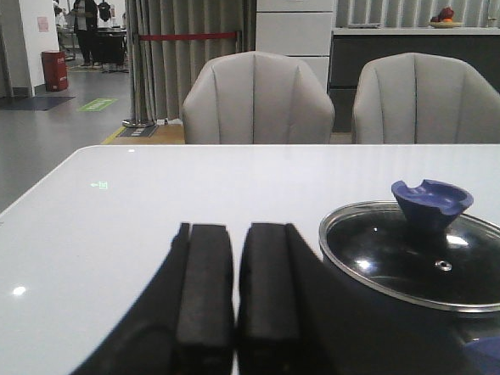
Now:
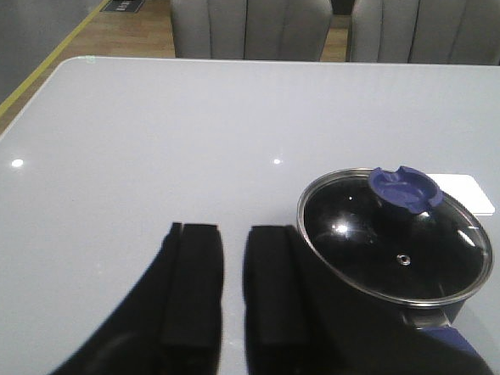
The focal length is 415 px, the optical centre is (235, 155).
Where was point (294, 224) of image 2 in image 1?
hidden
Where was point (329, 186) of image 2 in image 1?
[353, 218]
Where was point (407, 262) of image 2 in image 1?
[448, 268]
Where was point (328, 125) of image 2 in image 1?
[341, 192]
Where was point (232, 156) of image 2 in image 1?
[245, 217]
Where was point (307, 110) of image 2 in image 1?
[319, 180]
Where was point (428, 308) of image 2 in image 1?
[480, 316]
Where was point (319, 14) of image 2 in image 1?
[322, 113]
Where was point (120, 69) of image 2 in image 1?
[133, 153]
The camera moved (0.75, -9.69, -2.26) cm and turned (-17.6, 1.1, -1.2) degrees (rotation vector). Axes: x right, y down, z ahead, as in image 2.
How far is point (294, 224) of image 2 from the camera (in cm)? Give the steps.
Same point in image 1: hidden, so can't triangulate
Estimated depth ≈ 50.1 cm
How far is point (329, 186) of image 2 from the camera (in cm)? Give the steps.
Same point in image 1: (353, 218)
Lens distortion: small
Without the rotation = (353, 218) rotated by (17.6, -1.1, 1.2) degrees = (344, 92)
Shift in y = 92 - 186 = -94 px
Pixels from centre = 92 - 155 = -63 px
Depth = (focal length × move down - pixels from centre × move ahead) / shift = (415 × (-9.69) - (-63) × (-2.26)) / (-94) = (-4021.35 - 142.38) / (-94) = -4163.73 / (-94) = 44.3 cm
